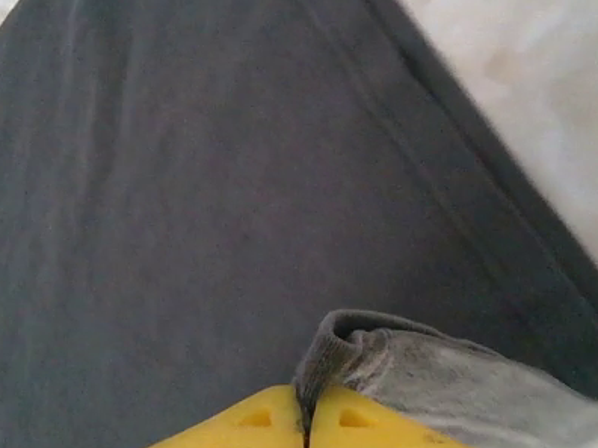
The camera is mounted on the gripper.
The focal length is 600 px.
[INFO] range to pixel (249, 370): 11 inches
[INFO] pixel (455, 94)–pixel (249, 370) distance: 6 inches
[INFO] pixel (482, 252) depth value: 9 inches
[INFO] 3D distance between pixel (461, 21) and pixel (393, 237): 3 inches
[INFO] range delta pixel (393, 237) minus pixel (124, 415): -3 inches
